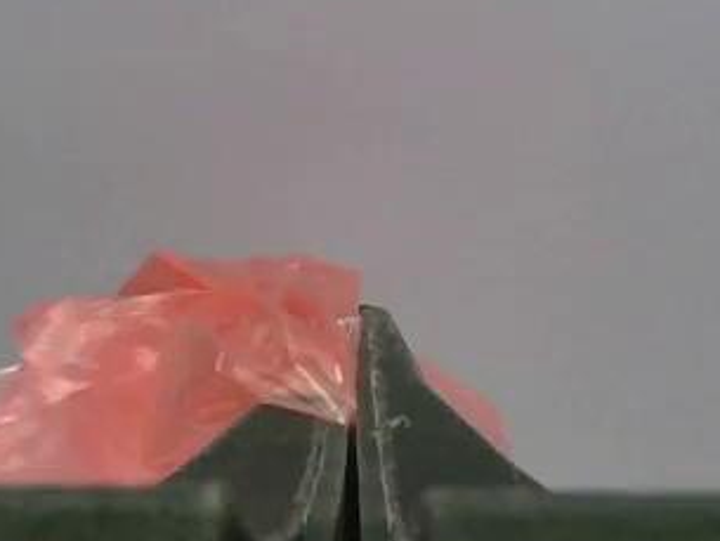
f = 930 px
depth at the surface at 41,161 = 23.1 inches
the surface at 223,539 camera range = 1.4 inches
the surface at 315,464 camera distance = 3.4 inches
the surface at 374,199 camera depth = 22.4 inches
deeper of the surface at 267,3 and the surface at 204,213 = the surface at 204,213
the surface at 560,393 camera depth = 24.8 inches
